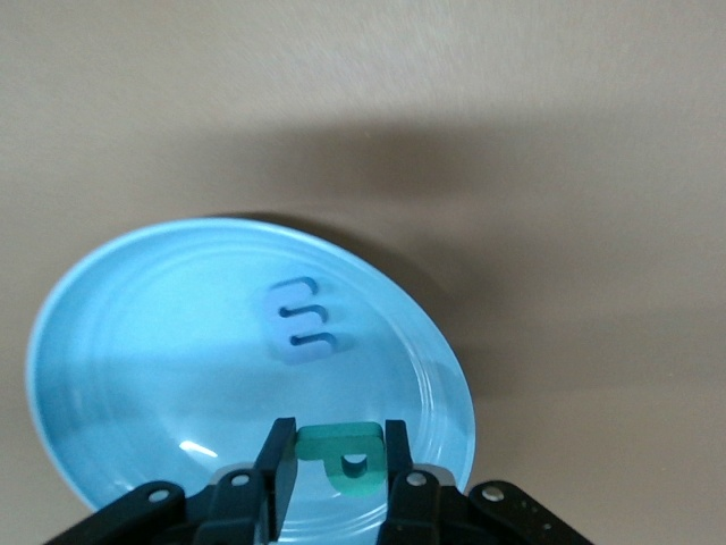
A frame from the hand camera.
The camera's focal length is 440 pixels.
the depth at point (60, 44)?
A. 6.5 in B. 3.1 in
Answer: A. 6.5 in
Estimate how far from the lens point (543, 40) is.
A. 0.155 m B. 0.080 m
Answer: A. 0.155 m
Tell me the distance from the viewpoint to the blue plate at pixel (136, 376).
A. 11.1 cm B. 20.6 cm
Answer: B. 20.6 cm
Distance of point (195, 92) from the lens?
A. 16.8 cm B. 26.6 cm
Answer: A. 16.8 cm
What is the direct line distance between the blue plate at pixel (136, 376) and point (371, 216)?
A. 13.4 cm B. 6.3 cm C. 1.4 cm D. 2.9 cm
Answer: A. 13.4 cm
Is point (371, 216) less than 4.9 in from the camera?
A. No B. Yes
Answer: A. No
